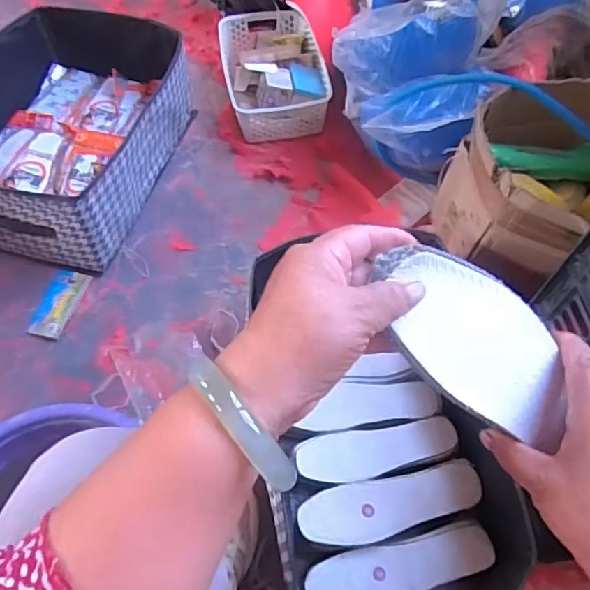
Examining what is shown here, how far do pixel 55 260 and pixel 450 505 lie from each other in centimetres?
72.2

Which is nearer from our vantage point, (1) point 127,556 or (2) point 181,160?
(1) point 127,556

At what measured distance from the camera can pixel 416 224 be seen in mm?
1013

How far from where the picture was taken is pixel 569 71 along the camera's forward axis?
106.6 cm

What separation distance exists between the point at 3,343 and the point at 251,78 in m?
0.677

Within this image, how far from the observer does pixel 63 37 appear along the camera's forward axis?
108.2cm

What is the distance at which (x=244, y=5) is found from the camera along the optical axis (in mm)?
1198

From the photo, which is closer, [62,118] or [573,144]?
[573,144]

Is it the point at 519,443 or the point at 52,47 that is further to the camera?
the point at 52,47

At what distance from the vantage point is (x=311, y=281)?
0.265m

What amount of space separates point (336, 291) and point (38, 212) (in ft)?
2.310

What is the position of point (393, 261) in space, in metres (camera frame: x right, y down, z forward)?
(0.054, -0.019, 0.304)

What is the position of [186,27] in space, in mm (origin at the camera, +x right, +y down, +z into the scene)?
(-261, -642, 1319)

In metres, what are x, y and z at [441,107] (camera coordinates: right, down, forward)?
(0.246, -0.315, 0.918)

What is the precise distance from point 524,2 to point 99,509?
1.184 meters

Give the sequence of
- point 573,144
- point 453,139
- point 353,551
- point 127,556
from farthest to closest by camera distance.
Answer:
point 453,139, point 573,144, point 353,551, point 127,556

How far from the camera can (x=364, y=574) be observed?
0.669 meters

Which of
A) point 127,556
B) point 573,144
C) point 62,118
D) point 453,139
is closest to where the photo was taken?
point 127,556

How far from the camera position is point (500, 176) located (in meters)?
0.724

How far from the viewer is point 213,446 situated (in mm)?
240

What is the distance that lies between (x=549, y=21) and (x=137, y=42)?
0.765 meters

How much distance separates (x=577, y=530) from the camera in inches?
11.17

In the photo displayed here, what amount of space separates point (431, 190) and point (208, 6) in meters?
0.768
